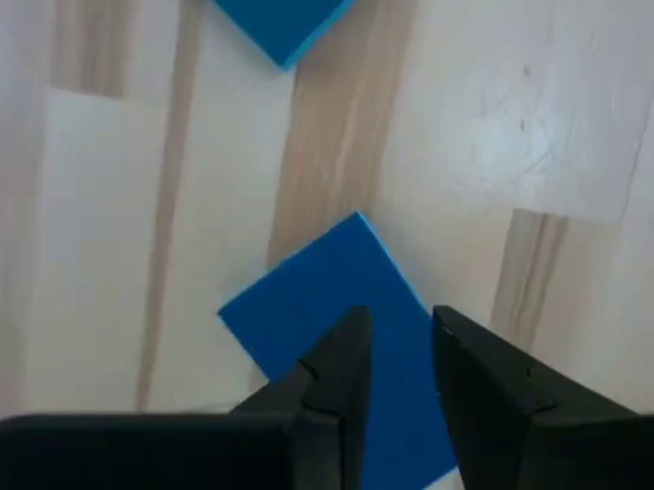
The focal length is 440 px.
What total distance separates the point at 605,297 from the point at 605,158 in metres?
0.06

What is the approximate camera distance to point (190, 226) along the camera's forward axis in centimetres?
18.2

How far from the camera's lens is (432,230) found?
17.5 cm

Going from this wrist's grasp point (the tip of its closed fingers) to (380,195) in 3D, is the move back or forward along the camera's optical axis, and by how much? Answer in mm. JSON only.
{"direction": "forward", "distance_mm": 67}

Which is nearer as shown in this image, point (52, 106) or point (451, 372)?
point (451, 372)

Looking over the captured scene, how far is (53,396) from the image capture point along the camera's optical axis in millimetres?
195

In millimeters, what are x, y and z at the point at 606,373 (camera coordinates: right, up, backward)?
(117, -54, -175)

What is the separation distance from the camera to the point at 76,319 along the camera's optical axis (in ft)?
0.62

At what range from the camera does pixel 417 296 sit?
7.00 inches

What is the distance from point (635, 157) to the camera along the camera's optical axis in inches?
6.48

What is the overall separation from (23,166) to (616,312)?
9.67 inches

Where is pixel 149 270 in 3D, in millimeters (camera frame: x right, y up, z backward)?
(-71, -10, -186)

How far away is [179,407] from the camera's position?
0.629 feet

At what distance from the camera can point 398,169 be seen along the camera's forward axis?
0.567ft

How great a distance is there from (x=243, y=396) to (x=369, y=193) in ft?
0.33

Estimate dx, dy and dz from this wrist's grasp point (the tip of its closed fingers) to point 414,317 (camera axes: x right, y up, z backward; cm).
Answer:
(1.5, -0.9, -6.1)

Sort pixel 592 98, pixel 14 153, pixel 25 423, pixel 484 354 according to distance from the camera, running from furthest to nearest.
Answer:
pixel 14 153 > pixel 592 98 > pixel 484 354 > pixel 25 423

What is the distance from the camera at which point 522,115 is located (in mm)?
167

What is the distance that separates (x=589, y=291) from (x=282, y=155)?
0.444ft

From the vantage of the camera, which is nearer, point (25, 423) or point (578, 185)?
point (25, 423)

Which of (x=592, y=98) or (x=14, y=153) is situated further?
(x=14, y=153)

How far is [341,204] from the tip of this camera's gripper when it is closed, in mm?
78

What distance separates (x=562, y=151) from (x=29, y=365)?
0.23 metres

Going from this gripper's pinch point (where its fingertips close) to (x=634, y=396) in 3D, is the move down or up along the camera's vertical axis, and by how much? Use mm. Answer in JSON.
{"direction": "down", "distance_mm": 45}

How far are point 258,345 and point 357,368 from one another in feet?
0.36

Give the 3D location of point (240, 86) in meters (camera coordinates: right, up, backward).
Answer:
(-0.033, 0.061, -0.174)

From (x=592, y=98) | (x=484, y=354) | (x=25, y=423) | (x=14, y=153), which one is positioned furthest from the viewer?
(x=14, y=153)
